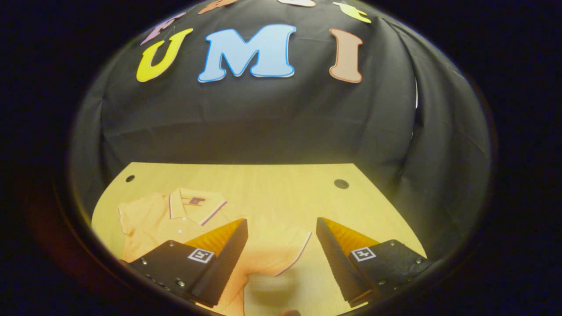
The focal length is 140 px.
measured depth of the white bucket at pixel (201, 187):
White bucket not found.
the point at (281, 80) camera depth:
401 mm.
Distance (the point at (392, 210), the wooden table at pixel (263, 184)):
425 mm.
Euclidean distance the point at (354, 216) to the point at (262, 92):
514 mm.
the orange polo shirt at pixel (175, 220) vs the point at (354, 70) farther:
The point at (354, 70).
